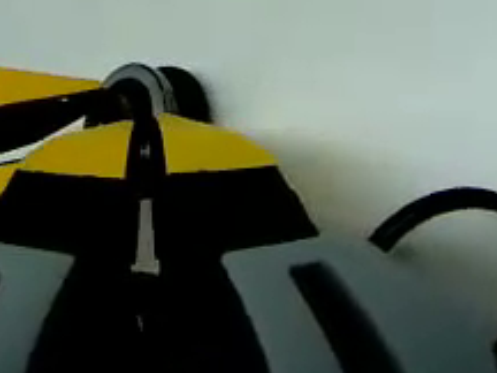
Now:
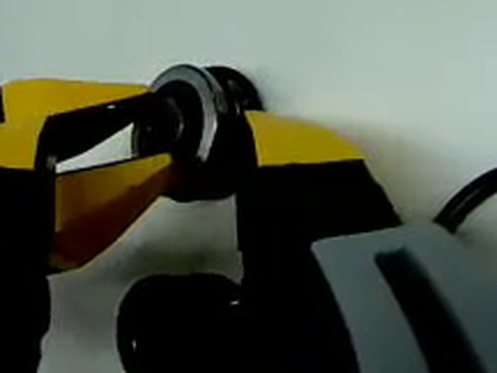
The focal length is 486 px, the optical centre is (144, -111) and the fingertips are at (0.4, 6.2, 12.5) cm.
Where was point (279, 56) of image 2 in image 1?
[231, 60]
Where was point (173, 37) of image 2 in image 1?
[132, 34]
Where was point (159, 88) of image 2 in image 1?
[112, 85]
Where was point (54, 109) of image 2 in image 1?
[7, 98]
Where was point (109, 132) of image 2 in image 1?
[60, 124]
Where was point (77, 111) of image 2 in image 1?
[29, 102]
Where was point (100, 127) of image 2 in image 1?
[51, 120]
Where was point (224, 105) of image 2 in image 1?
[173, 106]
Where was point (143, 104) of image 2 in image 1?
[95, 100]
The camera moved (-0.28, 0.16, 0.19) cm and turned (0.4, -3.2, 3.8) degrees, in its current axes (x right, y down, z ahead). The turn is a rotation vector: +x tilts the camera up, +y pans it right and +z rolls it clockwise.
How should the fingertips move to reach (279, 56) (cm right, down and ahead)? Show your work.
Match in image 1: (231, 60)
Lens distortion: too large to triangulate
Depth by eye ≈ 13.4 cm
Right of the camera ≈ 4.0 cm
Down from the camera ≈ 4.9 cm
From the fingertips = (right, down, depth) − fingertips = (4.0, 4.9, 13.4) − (0.4, 6.2, 12.5) = (3.6, -1.3, 0.9) cm
If I closed now, would that point be between the fingertips? maybe
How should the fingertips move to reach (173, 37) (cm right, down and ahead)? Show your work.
Match in image 1: (132, 34)
Lens distortion: small
Without the rotation = (132, 34) rotated by (-0.4, 3.2, -3.8) degrees = (169, 37)
Parallax in x = 169 − 173 = -4 px, too small to triangulate
Depth by eye ≈ 18.3 cm
Right of the camera ≈ 1.1 cm
Down from the camera ≈ 5.8 cm
From the fingertips = (right, down, depth) − fingertips = (1.1, 5.8, 18.3) − (0.4, 6.2, 12.5) = (0.7, -0.4, 5.8) cm
If I closed now, would that point be between the fingertips? no
